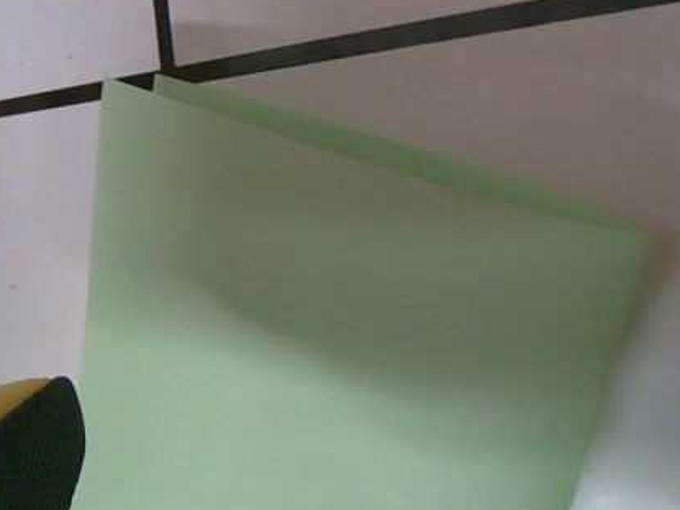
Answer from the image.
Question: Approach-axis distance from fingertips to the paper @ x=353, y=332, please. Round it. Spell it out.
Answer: two centimetres

